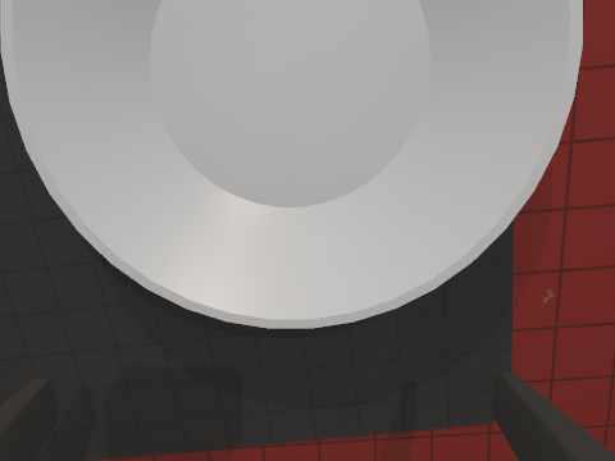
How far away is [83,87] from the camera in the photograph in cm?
13.2

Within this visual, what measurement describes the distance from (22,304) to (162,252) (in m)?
0.063

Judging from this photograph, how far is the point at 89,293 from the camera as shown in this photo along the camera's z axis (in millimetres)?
166

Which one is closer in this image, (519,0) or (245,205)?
(519,0)

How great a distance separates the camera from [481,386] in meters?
0.180

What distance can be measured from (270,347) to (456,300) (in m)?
0.065

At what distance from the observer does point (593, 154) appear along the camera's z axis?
0.156 m

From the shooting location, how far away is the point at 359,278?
0.147 meters

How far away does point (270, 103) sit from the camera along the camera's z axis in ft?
0.473

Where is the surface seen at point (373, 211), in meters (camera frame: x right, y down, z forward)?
(0.020, -0.006, 0.151)

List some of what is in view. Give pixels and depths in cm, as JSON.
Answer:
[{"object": "plate", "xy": [291, 140], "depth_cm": 14.8}]

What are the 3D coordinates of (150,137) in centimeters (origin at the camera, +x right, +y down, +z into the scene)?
(-4.6, -2.7, 14.4)

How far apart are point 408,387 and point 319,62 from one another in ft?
0.375

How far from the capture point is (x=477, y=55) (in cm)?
13.6

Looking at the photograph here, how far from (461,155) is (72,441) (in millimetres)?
170

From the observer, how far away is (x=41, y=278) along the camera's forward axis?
0.164 m

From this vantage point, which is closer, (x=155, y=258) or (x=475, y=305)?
(x=155, y=258)
